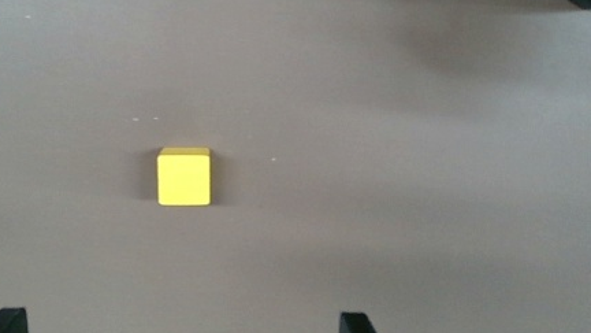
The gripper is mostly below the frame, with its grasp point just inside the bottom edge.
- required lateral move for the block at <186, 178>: left
